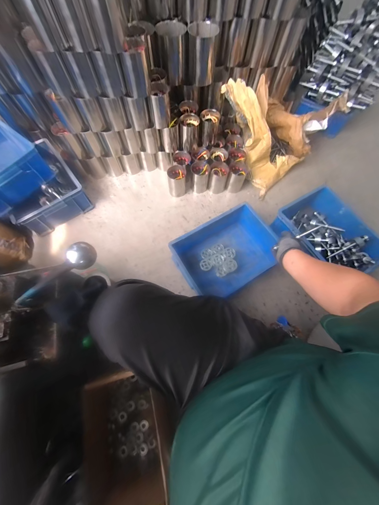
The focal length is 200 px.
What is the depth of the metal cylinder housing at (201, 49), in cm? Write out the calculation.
Edge pixels: (202, 20), (204, 86)
Actual size ≈ 27.2 cm
Apparent size = sqrt((204 - 202)^2 + (86 - 20)^2) = 66 px
Distance from the camera = focal length * actual size / apparent size = 200 * 27.2 / 66 = 82.4 cm
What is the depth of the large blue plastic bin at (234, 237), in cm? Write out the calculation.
Edge pixels: (183, 277), (271, 229)
Actual size ≈ 42.0 cm
Apparent size = sqrt((271 - 183)^2 + (277 - 229)^2) = 100 px
Distance from the camera = focal length * actual size / apparent size = 200 * 42.0 / 100 = 84.0 cm
